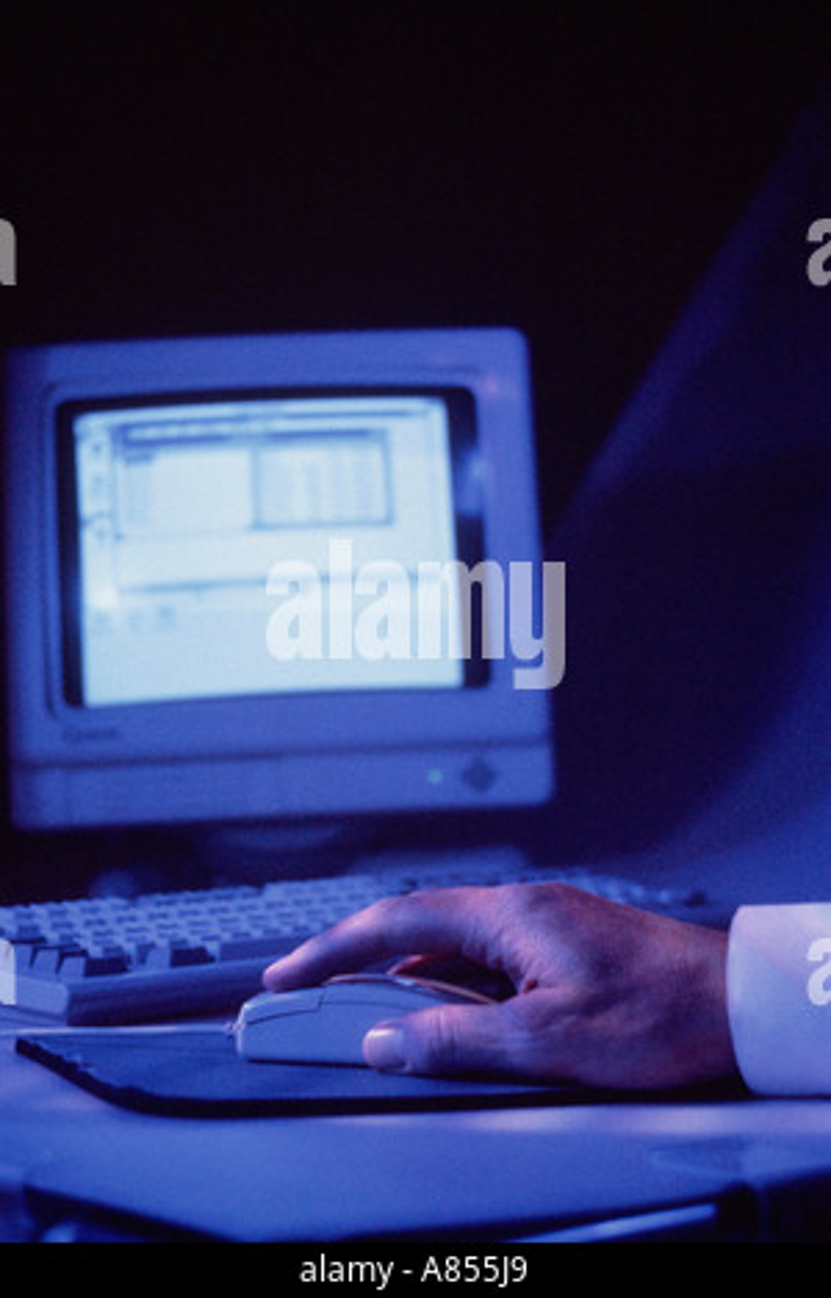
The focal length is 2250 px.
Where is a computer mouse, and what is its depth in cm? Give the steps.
Pixel: (333, 1017)
Opposite edges: (236, 1039), (488, 997)
Size in pixels = sqrt((488 - 236)^2 + (1039 - 997)^2) = 255 px
Real size ≈ 9.7 cm
Depth = focal length * real size / size in pixels = 2250 * 9.7 / 255 = 85.6 cm
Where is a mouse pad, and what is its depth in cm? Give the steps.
Pixel: (245, 1083)
Opposite edges: (18, 1050), (583, 1094)
Size in pixels = sqrt((583 - 18)^2 + (1094 - 1050)^2) = 567 px
Real size ≈ 20.6 cm
Depth = focal length * real size / size in pixels = 2250 * 20.6 / 567 = 81.7 cm
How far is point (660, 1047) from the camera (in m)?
0.832
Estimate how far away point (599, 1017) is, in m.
0.835
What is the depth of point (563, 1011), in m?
0.834
